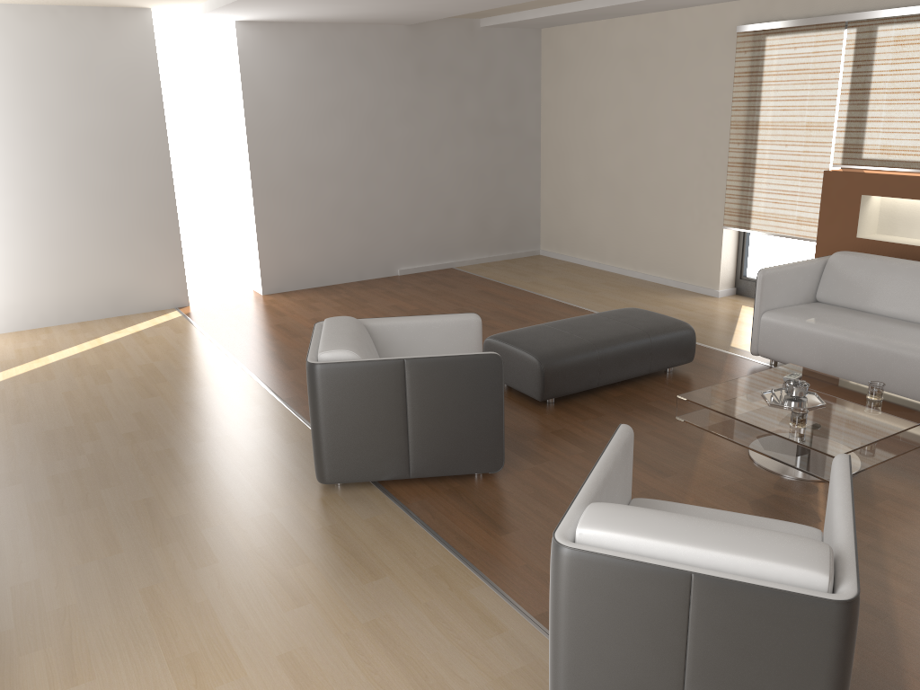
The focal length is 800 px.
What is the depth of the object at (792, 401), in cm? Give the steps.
Opposite edges: (762, 396), (825, 403)
Real span ≈ 32.0 cm
Span in pixels = √((825 − 762)² + (403 − 396)²) = 63 px
Distance from the camera = focal length × real span / span in pixels = 800 × 32.0 / 63 = 406.3 cm
